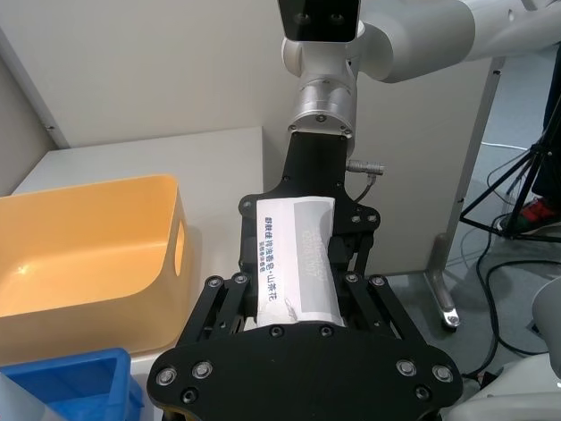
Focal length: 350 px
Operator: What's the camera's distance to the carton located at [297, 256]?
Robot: ~146 mm
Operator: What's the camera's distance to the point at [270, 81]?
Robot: ~820 mm
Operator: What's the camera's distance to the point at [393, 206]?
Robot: ~1145 mm
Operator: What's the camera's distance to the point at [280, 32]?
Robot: ~750 mm
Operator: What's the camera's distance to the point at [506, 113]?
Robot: ~2485 mm
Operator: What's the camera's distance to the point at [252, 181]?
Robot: ~689 mm
